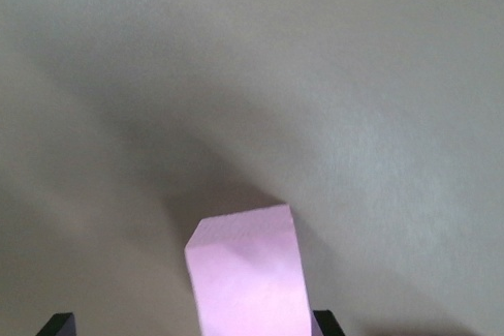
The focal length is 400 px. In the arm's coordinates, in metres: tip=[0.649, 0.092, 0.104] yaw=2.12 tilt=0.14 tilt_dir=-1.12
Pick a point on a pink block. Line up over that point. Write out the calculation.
Pink block: pixel (245, 278)
Going straight down, the gripper lands at: (213, 273)
Error right in the image ≈ 0.016 m
Error up in the image ≈ -0.002 m
Image right, in the arm's axes = (cos(yaw), sin(yaw)) = (cos(2.12), sin(2.12)) = (-0.522, 0.853)
Image up, in the arm's axes = (-sin(yaw), cos(yaw)) = (-0.853, -0.522)
Move = error right × image right + error up × image up = 0.016 × (-0.522, 0.853) + (-0.002) × (-0.853, -0.522) = (-0.007, 0.015) m
Goal = tip + move = (0.649, 0.092) + (-0.007, 0.015) = (0.642, 0.107) m
Distance to move = √((-0.007)² + 0.015²) = 0.017 m
Lined up before moving (within 0.02 m)? 0.017 < 0.02, so yes
